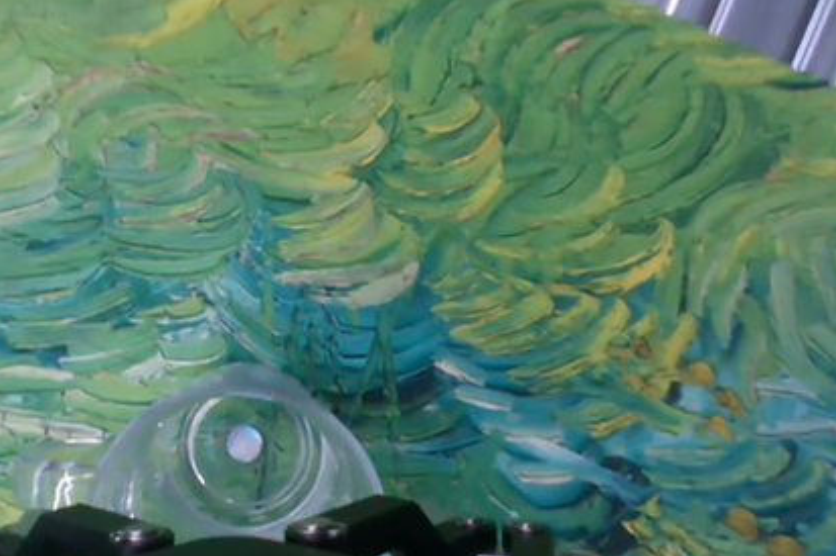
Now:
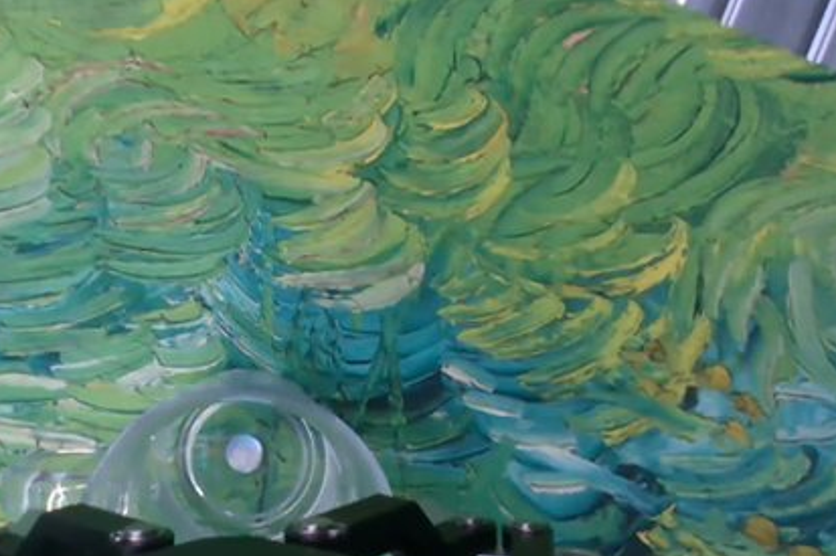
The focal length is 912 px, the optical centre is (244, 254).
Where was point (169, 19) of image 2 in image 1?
[173, 25]
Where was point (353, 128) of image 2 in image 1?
[350, 130]
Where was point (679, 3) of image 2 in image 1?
[667, 12]
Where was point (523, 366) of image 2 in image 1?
[512, 362]
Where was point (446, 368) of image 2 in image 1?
[439, 363]
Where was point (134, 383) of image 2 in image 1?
[139, 375]
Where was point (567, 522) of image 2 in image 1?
[554, 511]
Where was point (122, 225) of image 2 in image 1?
[128, 223]
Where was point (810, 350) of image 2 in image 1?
[791, 347]
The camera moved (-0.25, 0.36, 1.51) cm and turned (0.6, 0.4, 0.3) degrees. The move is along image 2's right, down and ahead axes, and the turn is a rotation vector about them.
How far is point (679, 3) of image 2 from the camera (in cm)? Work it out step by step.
Match in image 1: (667, 12)
Lens distortion: small
Corrected for the turn = (667, 12) rotated by (-0.6, -0.4, -0.3) degrees = (657, 21)
Disparity in x = 657 − 679 = -22 px
Pixels from centre = 657 − 244 = 413 px
Depth = (focal length × move right − pixels from centre × move ahead) ÷ disparity = (912 × (-0.25) − 413 × 1.51) ÷ (-22) = (-228 − 623.63) ÷ (-22) = -851.63 ÷ (-22) = 38.7 cm
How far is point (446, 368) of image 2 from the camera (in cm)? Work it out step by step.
Match in image 1: (439, 363)
Lens distortion: small
Corrected for the turn = (439, 363) rotated by (-0.6, -0.4, -0.3) degrees = (433, 372)
Disparity in x = 433 − 446 = -13 px
Pixels from centre = 433 − 244 = 189 px
Depth = (focal length × move right − pixels from centre × move ahead) ÷ disparity = (912 × (-0.25) − 189 × 1.51) ÷ (-13) = (-228 − 285.39) ÷ (-13) = -513.39 ÷ (-13) = 39.5 cm
